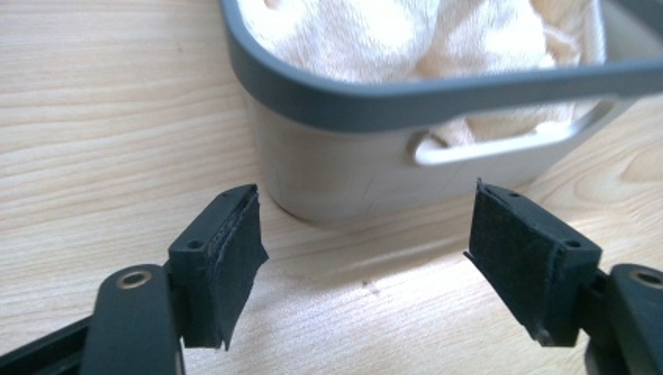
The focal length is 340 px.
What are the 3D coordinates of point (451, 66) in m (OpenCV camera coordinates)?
(0.063, -0.064, 0.178)

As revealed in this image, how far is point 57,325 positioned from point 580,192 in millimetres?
270

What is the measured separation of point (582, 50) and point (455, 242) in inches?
4.82

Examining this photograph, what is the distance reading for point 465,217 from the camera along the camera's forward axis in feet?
0.596

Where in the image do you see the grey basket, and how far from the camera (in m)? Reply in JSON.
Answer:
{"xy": [437, 100], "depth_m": 0.095}

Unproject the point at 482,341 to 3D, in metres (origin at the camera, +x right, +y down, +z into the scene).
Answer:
(0.066, 0.067, 0.147)

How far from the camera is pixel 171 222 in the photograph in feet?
0.511

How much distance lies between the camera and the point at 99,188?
0.159 meters

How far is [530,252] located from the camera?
76mm

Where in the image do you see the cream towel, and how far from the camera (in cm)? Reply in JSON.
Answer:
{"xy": [376, 36], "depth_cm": 14.5}

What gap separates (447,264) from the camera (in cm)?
16.5

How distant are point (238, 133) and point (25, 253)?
4.20 inches

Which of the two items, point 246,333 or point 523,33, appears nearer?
point 246,333

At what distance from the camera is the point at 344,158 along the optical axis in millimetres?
115

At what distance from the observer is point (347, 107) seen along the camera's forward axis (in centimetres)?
8.9

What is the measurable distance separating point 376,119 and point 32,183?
164 millimetres

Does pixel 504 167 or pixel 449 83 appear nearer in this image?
pixel 449 83

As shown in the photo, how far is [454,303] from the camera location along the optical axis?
6.10 inches
